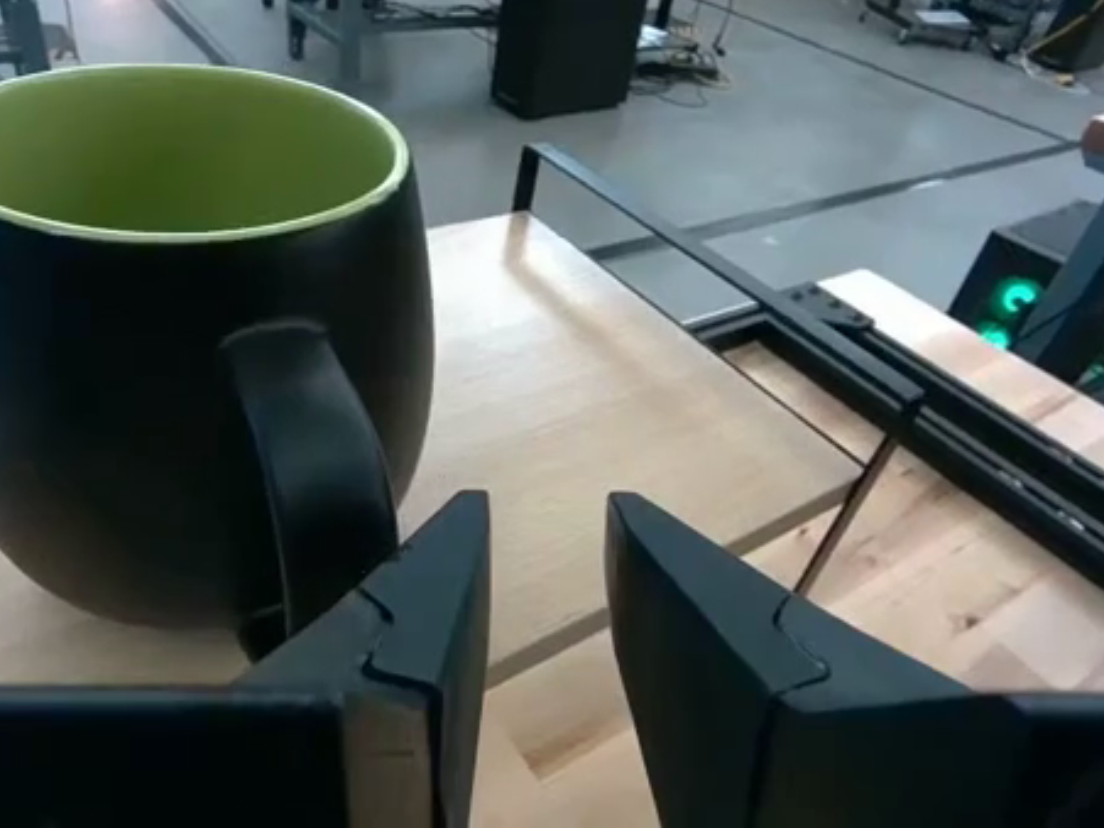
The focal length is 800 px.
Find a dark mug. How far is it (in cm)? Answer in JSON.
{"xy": [167, 314], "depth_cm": 12.6}
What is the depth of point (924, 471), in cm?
51.7
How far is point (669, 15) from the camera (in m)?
3.69
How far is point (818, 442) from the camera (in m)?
0.28
